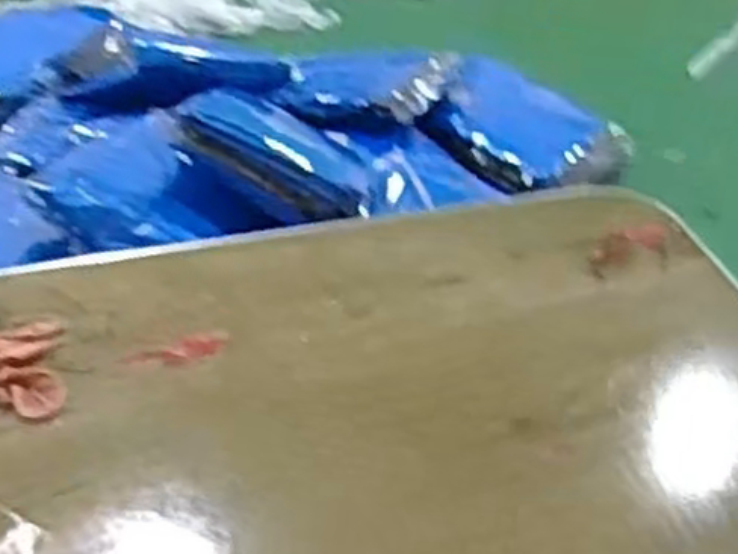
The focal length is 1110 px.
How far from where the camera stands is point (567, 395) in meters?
0.744

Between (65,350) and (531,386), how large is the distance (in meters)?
0.303

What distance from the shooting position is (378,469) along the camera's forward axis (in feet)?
2.225

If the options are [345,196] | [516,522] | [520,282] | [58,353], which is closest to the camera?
[516,522]

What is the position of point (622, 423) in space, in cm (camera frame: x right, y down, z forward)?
(16.8, 9.7, 72.8)

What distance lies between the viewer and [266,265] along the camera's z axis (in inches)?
31.90

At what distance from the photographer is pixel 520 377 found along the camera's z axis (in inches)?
29.62

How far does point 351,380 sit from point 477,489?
0.380 ft

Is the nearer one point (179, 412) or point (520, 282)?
point (179, 412)

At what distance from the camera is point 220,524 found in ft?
2.090

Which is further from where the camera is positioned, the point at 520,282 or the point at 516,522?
the point at 520,282

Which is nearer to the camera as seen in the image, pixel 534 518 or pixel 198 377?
pixel 534 518

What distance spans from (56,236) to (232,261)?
53.6 centimetres

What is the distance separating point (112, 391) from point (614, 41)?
1821 mm

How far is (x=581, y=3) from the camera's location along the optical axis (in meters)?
2.367

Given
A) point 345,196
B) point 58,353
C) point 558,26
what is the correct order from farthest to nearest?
point 558,26 > point 345,196 > point 58,353

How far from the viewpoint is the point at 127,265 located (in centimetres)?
79.9

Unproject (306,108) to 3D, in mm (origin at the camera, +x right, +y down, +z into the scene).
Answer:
(-92, -251, 1674)

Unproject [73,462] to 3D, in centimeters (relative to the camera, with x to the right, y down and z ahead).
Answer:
(-17.0, 10.7, 66.3)

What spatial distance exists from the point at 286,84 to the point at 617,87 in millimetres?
865

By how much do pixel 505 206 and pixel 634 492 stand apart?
272mm

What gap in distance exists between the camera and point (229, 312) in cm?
77.3

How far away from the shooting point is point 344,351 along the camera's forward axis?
0.754 m
